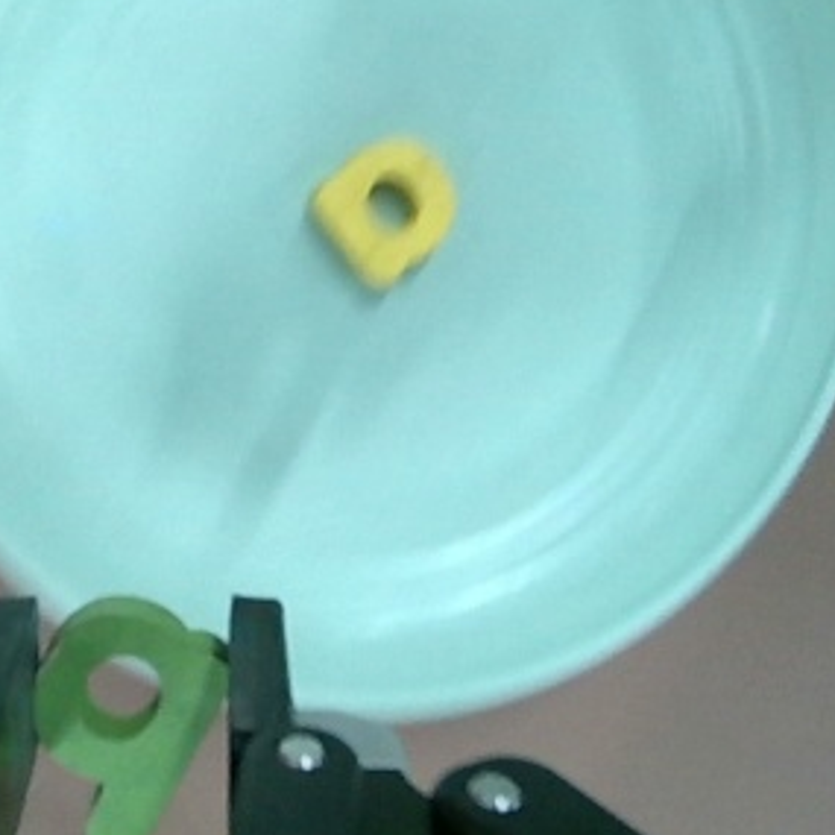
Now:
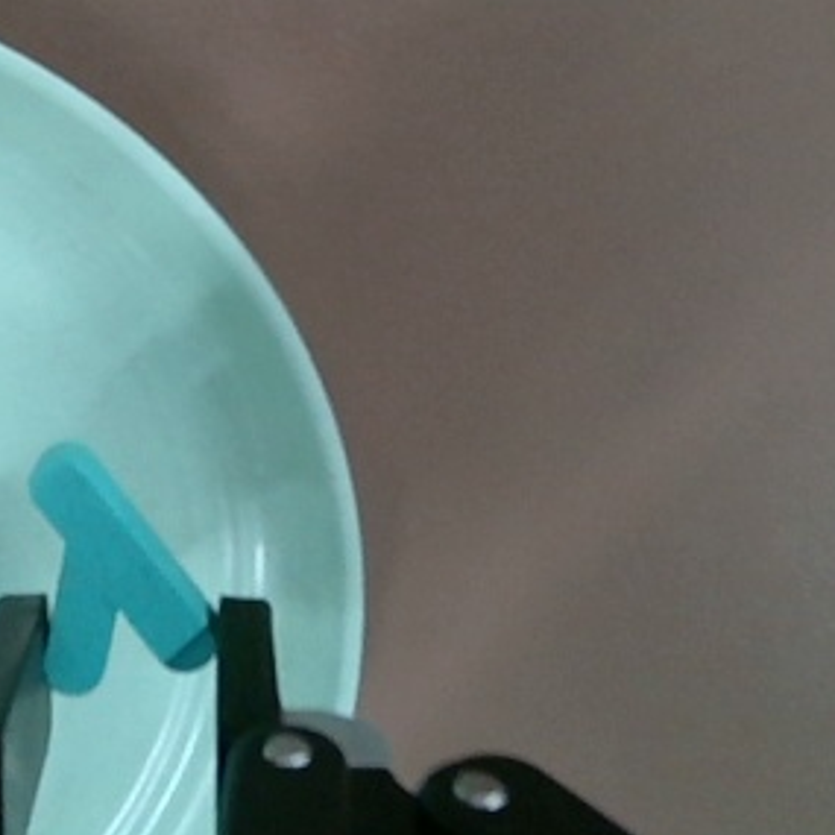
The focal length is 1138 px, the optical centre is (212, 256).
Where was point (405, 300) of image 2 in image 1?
out of view
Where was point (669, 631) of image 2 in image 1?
out of view
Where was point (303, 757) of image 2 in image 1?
on the gripper
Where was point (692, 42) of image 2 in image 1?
out of view
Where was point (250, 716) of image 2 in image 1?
on the gripper
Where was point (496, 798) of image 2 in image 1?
on the gripper
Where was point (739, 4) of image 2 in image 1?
out of view
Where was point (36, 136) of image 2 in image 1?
out of view
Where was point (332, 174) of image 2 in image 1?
out of view
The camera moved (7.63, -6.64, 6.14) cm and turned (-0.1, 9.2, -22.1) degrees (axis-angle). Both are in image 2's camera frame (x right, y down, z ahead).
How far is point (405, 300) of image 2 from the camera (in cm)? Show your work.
Match in image 1: out of view, so can't triangulate
Estimated depth ≈ 20.0 cm
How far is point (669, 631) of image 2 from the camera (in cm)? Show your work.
Match in image 1: out of view, so can't triangulate
Estimated depth ≈ 22.6 cm
